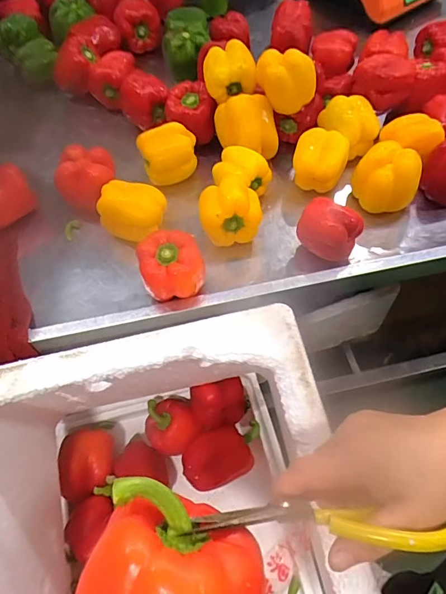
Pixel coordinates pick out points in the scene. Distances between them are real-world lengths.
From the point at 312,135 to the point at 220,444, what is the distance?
50.0 cm

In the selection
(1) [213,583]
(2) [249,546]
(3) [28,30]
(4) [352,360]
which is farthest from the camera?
(4) [352,360]

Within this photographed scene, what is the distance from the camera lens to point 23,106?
85.9 centimetres

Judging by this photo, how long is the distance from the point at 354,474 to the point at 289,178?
0.592m

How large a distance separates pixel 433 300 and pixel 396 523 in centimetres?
106.7

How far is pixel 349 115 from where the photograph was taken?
27.76 inches

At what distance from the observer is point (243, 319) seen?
425 mm

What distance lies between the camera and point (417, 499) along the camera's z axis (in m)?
0.266

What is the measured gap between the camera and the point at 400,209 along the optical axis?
26.66 inches

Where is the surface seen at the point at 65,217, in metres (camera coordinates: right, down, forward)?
(-0.267, -0.135, 0.713)

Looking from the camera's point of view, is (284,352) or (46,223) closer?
(284,352)

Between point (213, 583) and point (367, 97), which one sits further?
point (367, 97)

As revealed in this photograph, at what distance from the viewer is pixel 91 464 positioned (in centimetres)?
63.4

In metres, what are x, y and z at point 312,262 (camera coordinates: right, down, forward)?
(0.134, -0.051, 0.632)

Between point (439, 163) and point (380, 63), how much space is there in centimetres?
20.3

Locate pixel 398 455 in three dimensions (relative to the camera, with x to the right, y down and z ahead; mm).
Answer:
(115, 104, 277)

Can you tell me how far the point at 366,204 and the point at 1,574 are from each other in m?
0.671

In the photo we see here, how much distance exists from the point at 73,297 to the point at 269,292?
287mm

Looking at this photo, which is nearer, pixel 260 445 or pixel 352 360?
pixel 260 445

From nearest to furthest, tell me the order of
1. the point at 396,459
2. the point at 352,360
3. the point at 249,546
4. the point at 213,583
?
the point at 213,583 → the point at 249,546 → the point at 396,459 → the point at 352,360

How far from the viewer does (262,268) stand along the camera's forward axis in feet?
2.090

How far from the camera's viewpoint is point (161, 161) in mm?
688

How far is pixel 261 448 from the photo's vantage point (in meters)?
0.664
